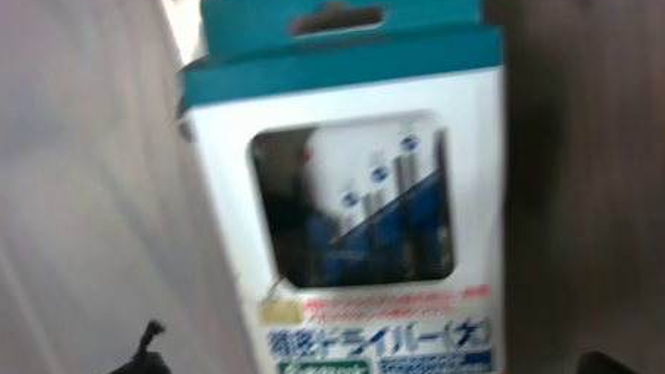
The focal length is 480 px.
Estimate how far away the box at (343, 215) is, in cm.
12.5
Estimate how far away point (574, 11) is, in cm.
14.3
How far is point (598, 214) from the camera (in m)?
0.160
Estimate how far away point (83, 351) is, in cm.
21.1
